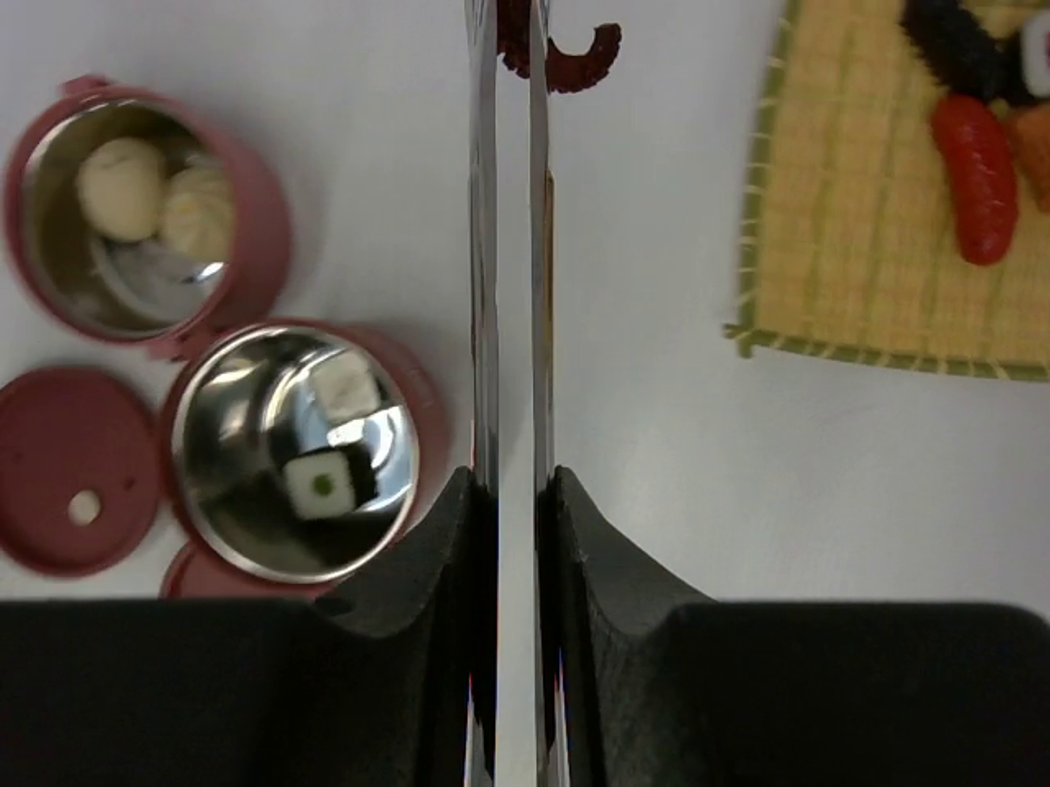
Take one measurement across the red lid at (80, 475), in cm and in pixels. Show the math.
True span ≈ 14.1 cm
Endpoints: (80, 369), (80, 576)
Span in the image = 576 − 369 = 207 px
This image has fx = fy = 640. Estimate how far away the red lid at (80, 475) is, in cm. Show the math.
Depth = focal length × true span / span in the image = 640 × 14.1 / 207 = 43.6 cm
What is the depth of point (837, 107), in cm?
36.5
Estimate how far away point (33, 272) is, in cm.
36.9
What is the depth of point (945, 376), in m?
0.38
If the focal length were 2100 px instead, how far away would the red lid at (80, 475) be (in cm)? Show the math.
Depth = focal length × true span / span in the image = 2100 × 14.1 / 207 = 143.0 cm
